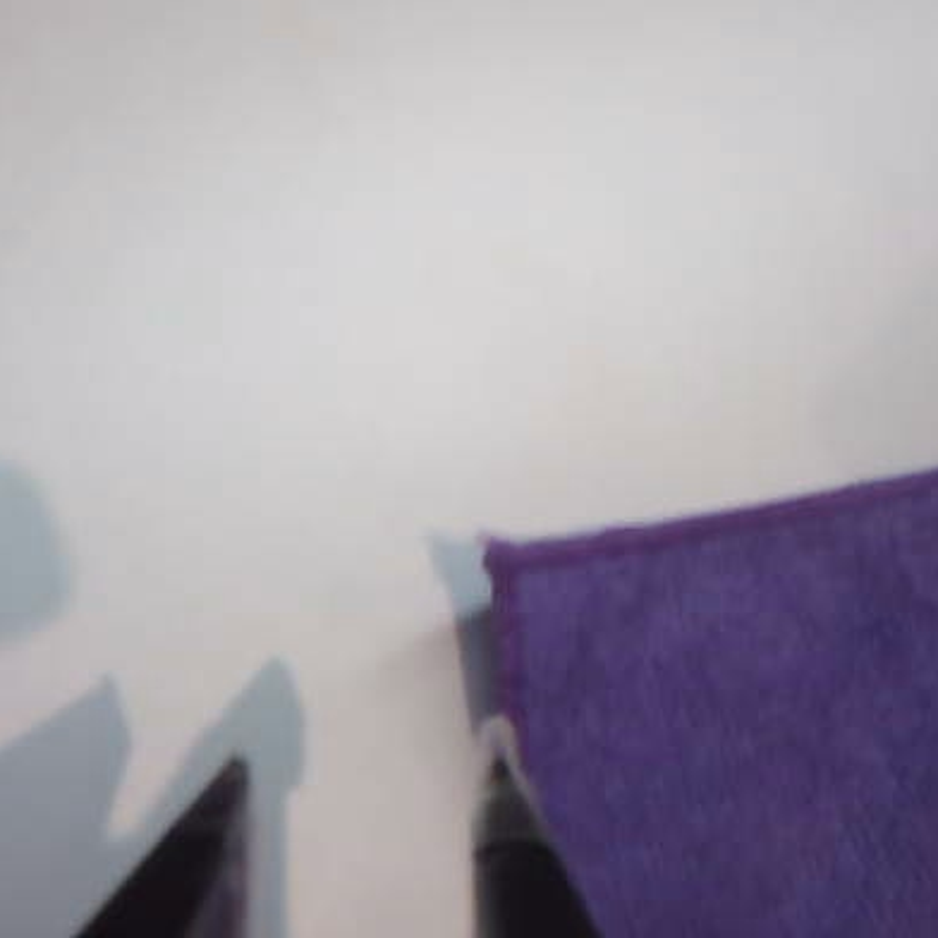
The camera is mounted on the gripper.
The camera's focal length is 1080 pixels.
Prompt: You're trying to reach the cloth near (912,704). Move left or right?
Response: right

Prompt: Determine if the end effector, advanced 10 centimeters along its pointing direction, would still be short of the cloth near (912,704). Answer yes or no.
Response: No

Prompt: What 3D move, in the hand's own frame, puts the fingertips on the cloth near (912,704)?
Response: 8.8 centimeters to the right, then 7.0 centimeters down, then 8.0 centimeters forward

